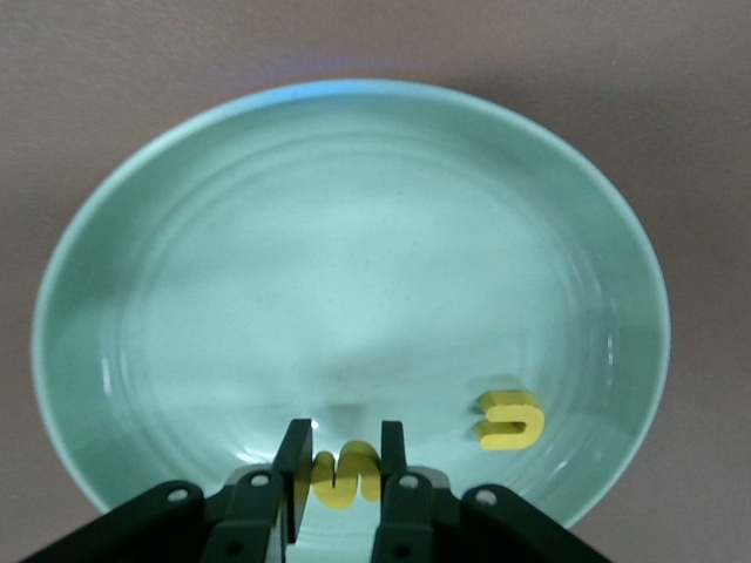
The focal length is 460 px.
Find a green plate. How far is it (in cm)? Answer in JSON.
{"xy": [352, 235], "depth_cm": 14.5}
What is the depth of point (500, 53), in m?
0.128
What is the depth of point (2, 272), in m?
0.147
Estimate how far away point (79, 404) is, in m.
0.145
